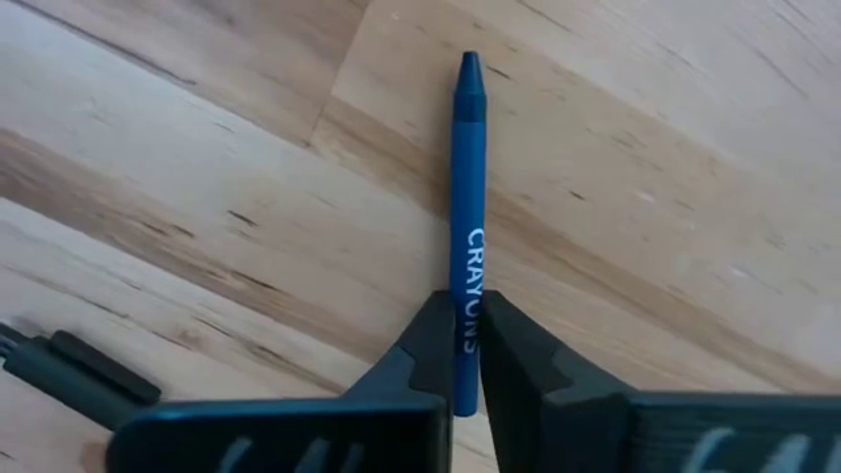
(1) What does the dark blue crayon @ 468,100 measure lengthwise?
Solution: ~8.3 cm
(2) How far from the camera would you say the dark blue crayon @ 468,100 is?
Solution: ~8.5 cm
